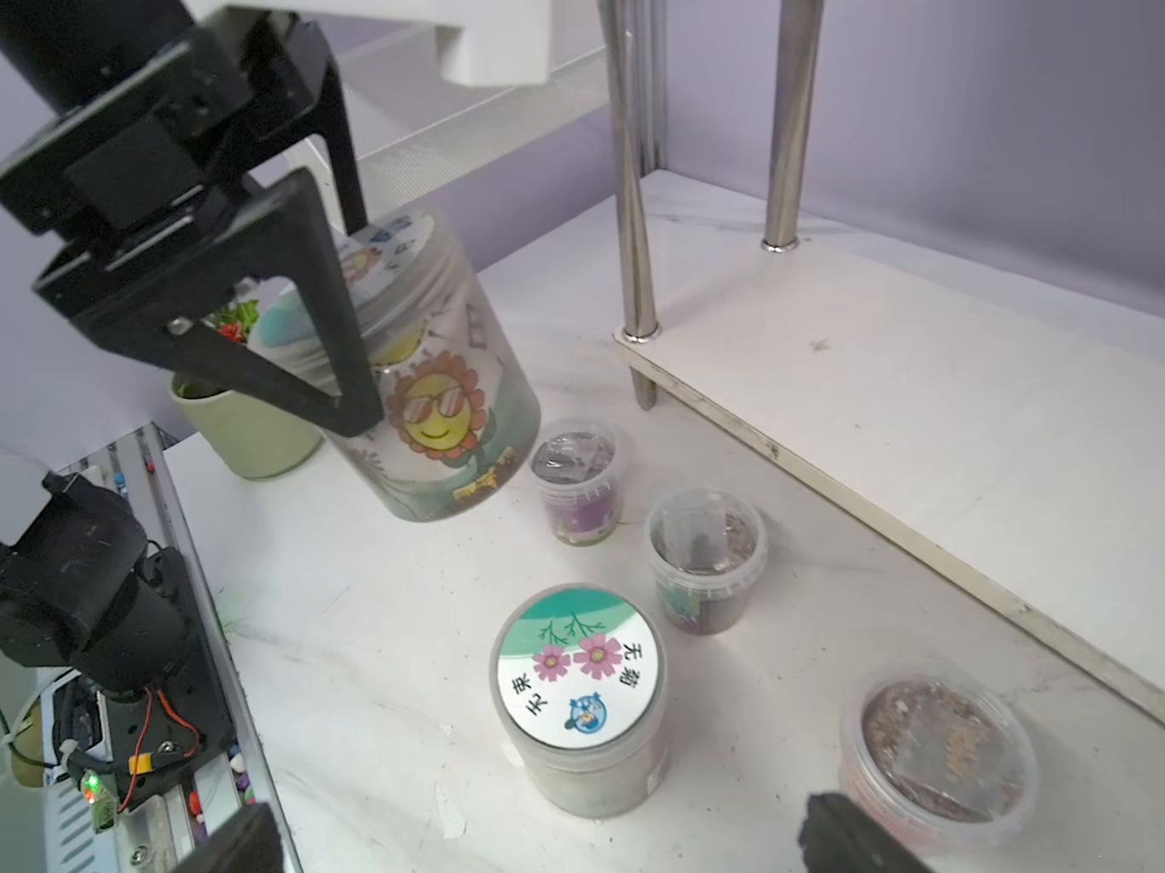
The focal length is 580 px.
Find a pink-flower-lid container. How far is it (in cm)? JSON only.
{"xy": [577, 660], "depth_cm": 27.0}
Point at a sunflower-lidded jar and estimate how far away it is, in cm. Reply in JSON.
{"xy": [452, 439], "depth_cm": 21.5}
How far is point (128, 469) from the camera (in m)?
0.587
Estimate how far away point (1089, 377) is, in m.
0.346
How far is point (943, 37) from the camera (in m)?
0.501
